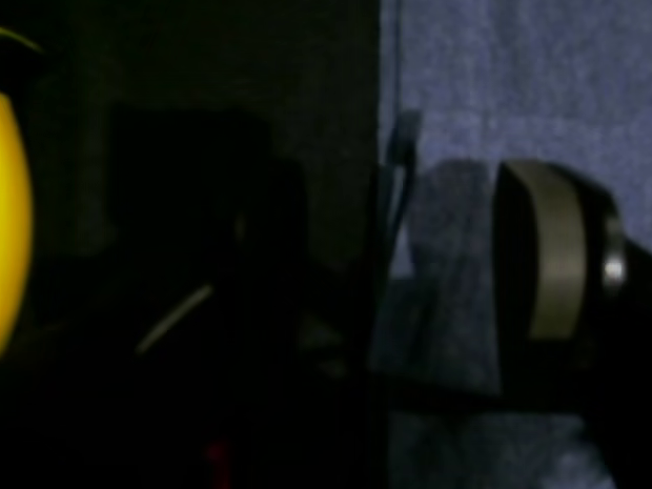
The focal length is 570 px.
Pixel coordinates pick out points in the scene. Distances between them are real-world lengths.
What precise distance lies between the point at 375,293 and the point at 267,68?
0.067m

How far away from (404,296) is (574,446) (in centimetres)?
5.3

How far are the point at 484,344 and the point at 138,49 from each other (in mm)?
119

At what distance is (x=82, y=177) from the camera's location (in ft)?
0.530

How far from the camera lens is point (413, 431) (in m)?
0.133

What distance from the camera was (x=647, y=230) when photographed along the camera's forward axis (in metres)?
0.131

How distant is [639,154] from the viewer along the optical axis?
133 millimetres

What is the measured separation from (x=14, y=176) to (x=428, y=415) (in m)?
0.116

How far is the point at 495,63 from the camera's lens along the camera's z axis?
0.142m

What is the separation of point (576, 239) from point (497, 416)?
0.063m

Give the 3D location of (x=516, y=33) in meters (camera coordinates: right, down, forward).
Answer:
(0.050, -0.055, 0.142)

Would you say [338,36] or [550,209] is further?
[338,36]

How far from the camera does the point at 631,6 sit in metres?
0.137

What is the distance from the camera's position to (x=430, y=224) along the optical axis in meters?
0.139

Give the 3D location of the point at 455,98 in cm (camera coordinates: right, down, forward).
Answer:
(3.4, -3.7, 14.3)

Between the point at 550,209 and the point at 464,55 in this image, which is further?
the point at 464,55

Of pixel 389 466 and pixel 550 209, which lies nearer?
pixel 550 209

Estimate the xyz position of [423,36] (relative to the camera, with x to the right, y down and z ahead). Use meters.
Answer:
(0.026, -0.054, 0.146)

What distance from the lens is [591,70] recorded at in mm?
138

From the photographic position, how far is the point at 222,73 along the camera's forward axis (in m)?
0.158

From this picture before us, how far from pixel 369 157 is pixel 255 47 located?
0.140 ft
